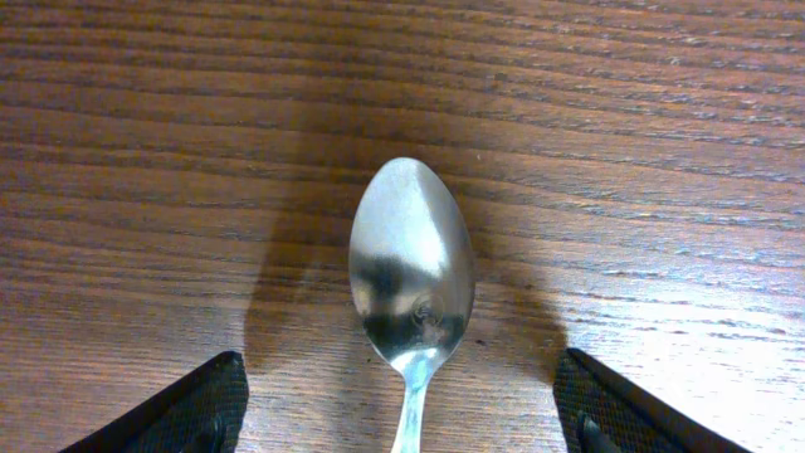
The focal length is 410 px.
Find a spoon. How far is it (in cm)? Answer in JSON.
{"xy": [411, 281], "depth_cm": 7.7}
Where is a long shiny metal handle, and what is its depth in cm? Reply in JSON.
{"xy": [409, 429], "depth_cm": 8.4}
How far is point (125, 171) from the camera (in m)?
0.088
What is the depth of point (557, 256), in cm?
8.9
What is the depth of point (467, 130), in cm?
8.3
